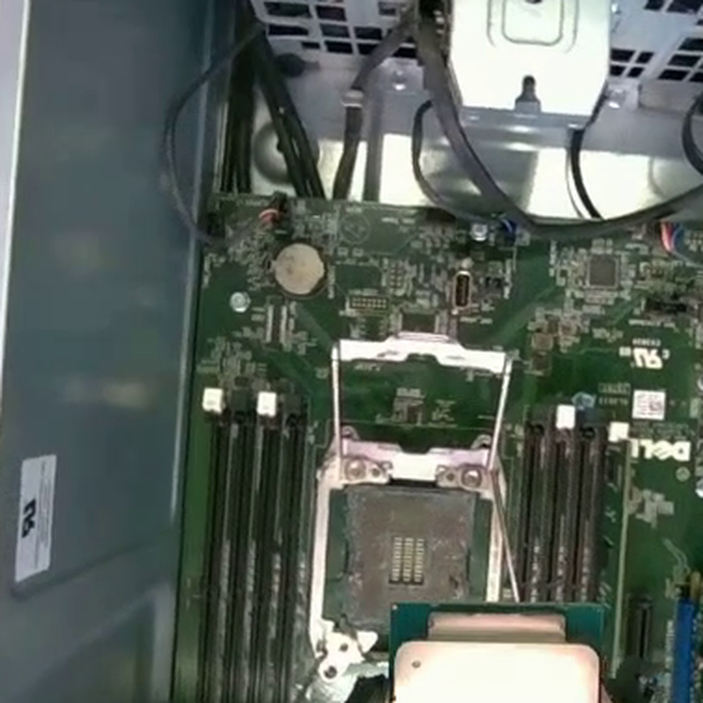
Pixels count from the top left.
- Suppose the camera faces due south. Is the round coin battery located at (x=298, y=272) on the west or east side of the socket?
- East
- Viewing this photo upside down, on which side of the socket does the round coin battery located at (x=298, y=272) appear: left or right?
- Right
